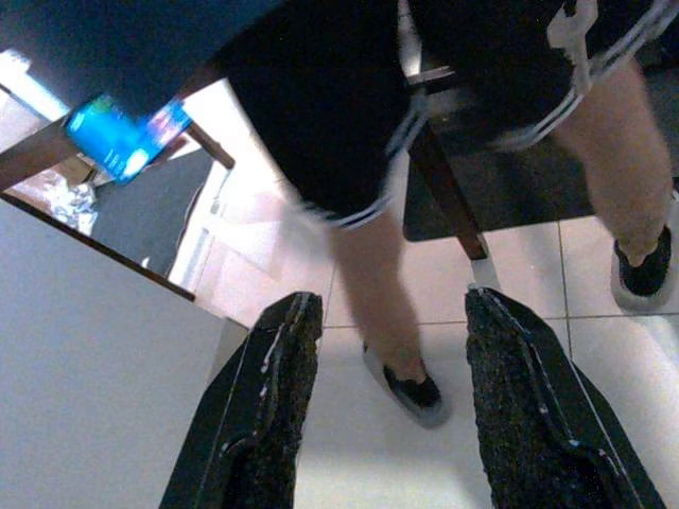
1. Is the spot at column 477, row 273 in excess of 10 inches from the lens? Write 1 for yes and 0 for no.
1
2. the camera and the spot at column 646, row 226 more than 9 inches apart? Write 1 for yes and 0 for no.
1
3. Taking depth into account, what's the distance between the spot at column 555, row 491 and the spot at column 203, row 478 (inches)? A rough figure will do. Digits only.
2
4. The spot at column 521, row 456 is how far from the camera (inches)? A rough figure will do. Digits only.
3
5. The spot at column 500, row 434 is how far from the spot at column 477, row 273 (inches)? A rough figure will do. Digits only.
32
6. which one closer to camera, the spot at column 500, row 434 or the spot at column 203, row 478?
spot at column 203, row 478
